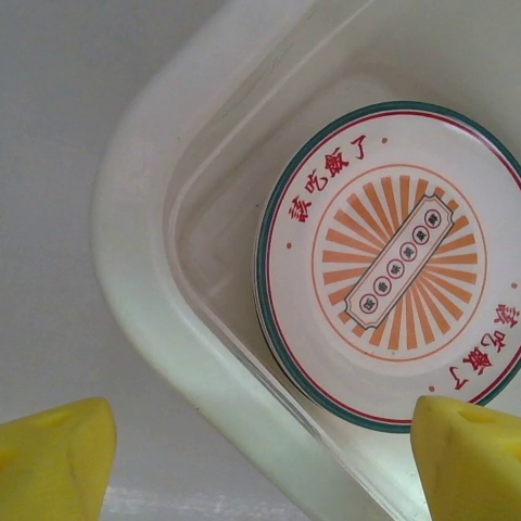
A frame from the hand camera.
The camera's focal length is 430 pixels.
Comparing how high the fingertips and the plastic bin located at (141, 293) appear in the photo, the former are lower.
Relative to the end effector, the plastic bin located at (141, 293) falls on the left.
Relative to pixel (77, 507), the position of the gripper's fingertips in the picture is higher.
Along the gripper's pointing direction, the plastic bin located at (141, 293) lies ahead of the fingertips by 0.5 centimeters.
